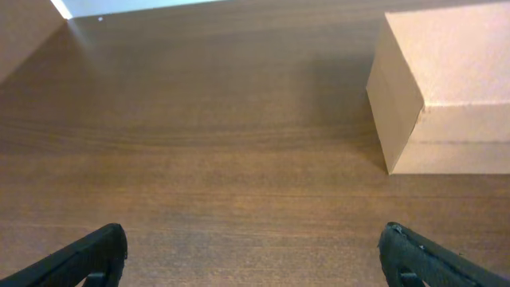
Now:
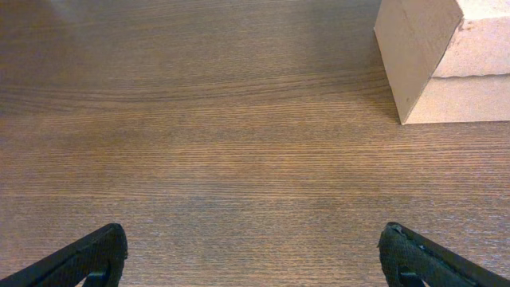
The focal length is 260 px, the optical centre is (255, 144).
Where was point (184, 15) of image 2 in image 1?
[204, 69]
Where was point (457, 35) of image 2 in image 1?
[422, 115]
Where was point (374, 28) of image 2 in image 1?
[366, 89]
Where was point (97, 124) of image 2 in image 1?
[128, 165]
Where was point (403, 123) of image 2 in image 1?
[390, 173]
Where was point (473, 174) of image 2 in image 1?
[448, 220]
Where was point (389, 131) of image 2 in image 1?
[378, 180]
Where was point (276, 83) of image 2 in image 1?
[282, 134]
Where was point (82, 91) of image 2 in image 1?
[115, 134]
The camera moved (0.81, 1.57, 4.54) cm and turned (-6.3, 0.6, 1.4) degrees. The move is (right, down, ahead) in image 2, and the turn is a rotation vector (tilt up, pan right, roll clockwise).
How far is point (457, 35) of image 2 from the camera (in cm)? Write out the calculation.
Same point in image 1: (422, 115)
Lens distortion: small
Corrected for the turn = (422, 115) rotated by (6.3, -0.6, -1.4) degrees = (420, 82)
Disparity in y = 82 - 35 = 47 px
Pixels from centre = 82 - 144 = -62 px
Depth = (focal length × move down - pixels from centre × move ahead) / disparity = (260 × 1.57 - (-62) × 4.54) / 47 = (408.2 - (-281.48)) / 47 = 689.68 / 47 = 14.7 cm
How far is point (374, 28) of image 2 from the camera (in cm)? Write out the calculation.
Same point in image 1: (366, 89)
Lens distortion: small
Corrected for the turn = (366, 89) rotated by (6.3, -0.6, -1.4) degrees = (364, 56)
Disparity in y = 56 - 28 = 28 px
Pixels from centre = 56 - 144 = -88 px
Depth = (focal length × move down - pixels from centre × move ahead) / disparity = (260 × 1.57 - (-88) × 4.54) / 28 = (408.2 - (-399.52)) / 28 = 807.72 / 28 = 28.8 cm
